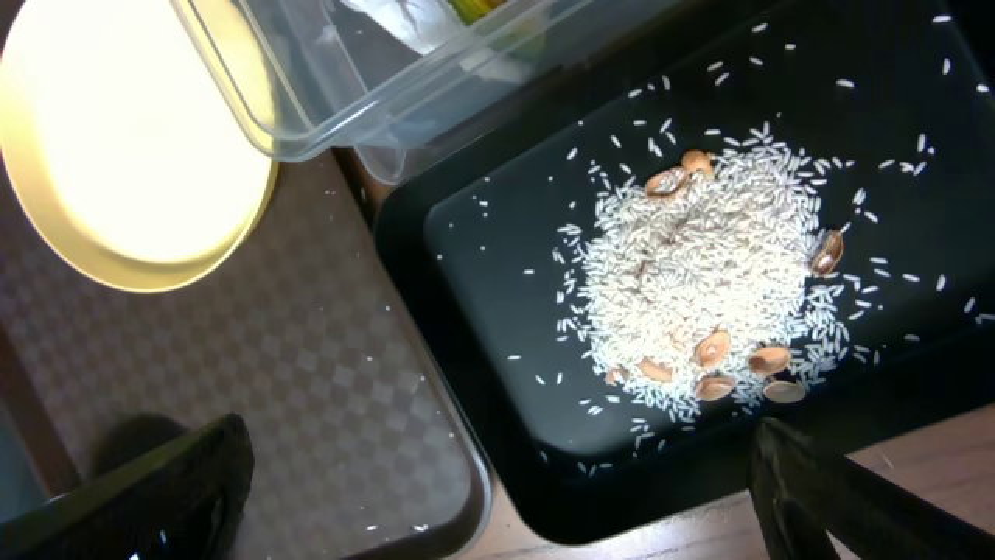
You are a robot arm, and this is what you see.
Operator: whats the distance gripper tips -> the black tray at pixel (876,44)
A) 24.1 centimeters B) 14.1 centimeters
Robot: A) 24.1 centimeters
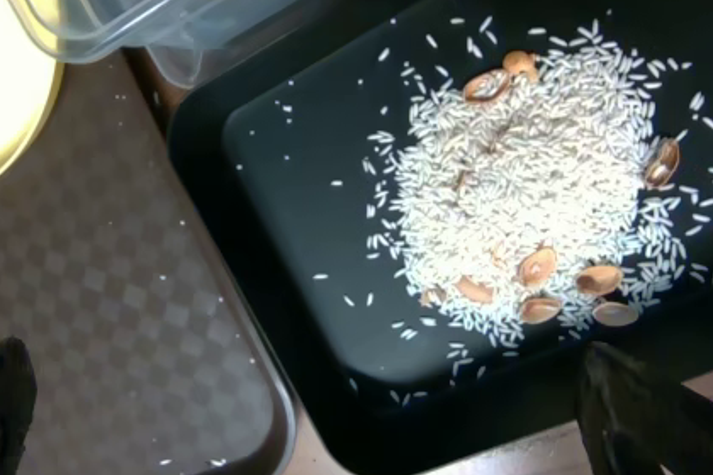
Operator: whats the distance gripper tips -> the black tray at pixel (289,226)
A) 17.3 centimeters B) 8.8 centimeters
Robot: A) 17.3 centimeters
